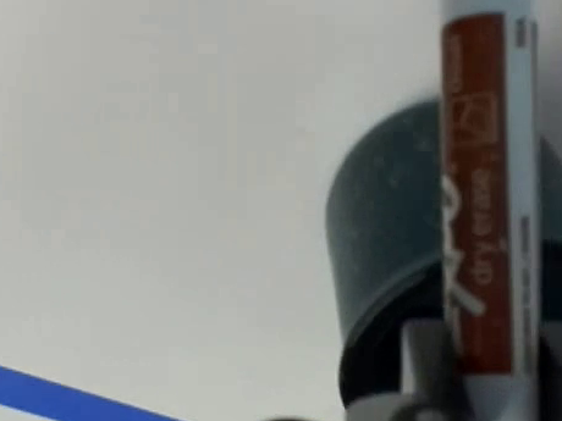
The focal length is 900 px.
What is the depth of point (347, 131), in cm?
34.1
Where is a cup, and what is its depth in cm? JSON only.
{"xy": [387, 204], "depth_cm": 30.9}
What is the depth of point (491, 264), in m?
0.156
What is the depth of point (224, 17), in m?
0.307
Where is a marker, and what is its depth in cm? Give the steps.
Location: (490, 193)
Edge pixels: (442, 230), (540, 227)
Span in pixels = sqrt((540 - 442)^2 + (230 - 227)^2) = 98 px
Actual span: about 1.7 cm
Distance from the camera = focal length * actual span / span in pixels = 900 * 1.7 / 98 = 15.6 cm
